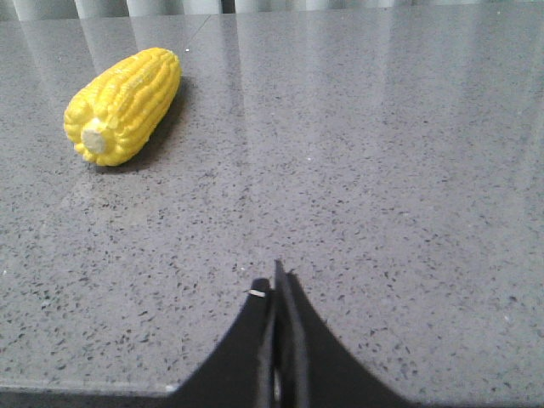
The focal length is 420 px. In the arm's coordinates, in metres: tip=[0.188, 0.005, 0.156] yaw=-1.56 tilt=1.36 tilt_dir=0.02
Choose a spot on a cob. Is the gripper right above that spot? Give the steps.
Cob: pixel (124, 105)
Where the gripper would land: (290, 406)
Gap right in the picture ≈ -0.092 m
Gap up in the picture ≈ 0.168 m
Picture right, in the arm's axes = (cos(yaw), sin(yaw)) = (cos(-1.56), sin(-1.56)) = (0.011, -1.000)
Picture up, in the arm's axes = (-sin(yaw), cos(yaw)) = (1.000, 0.011)
Move = gap right × picture right + gap up × picture up = -0.092 × (0.011, -1.000) + 0.168 × (1.000, 0.011) = (0.167, 0.094) m
Target = tip + move = (0.188, 0.005) + (0.167, 0.094) = (0.355, 0.099) m
Distance to move = √(0.167² + 0.094²) = 0.192 m
Lined up (within 0.02 m)? 0.192 ≥ 0.02, so no
